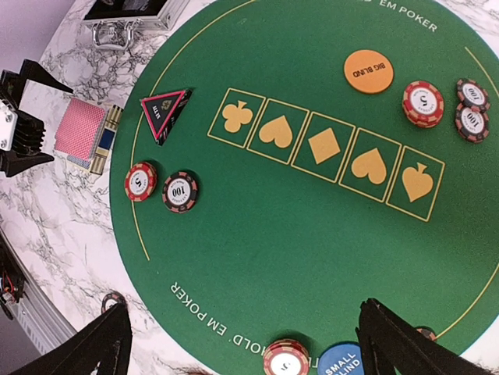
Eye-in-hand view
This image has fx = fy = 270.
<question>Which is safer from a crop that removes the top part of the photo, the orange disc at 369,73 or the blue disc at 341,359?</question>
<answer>the blue disc</answer>
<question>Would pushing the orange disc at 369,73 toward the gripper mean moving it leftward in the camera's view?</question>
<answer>yes</answer>
